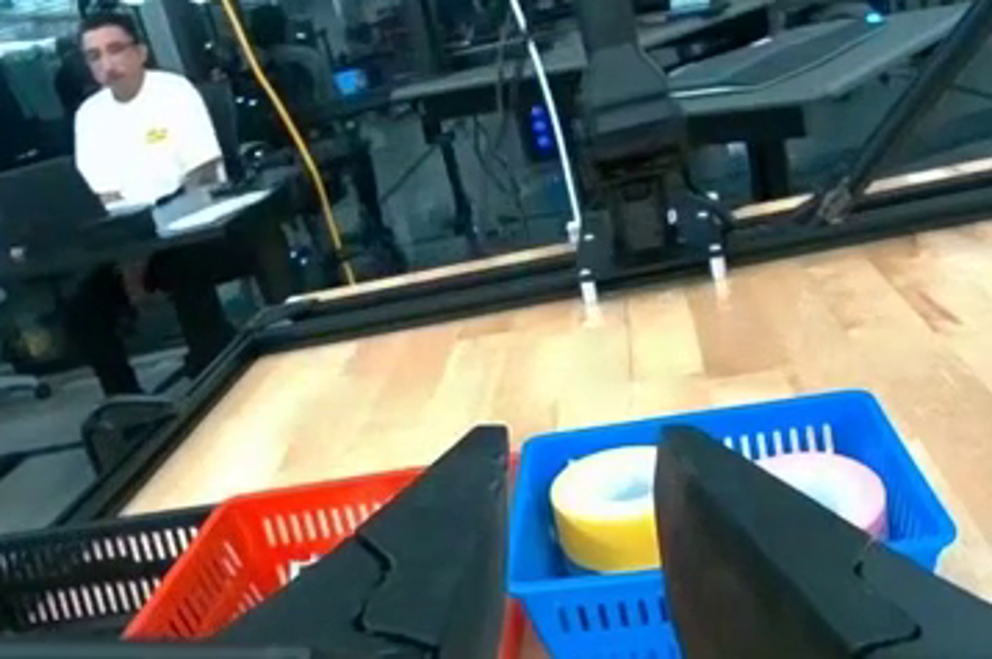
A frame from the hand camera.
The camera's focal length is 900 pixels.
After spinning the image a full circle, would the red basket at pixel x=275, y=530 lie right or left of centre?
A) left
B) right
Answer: A
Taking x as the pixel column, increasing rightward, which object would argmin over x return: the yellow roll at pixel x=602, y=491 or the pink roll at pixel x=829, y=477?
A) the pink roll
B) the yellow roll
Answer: B
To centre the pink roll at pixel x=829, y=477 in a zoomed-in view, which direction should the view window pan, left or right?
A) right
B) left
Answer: A
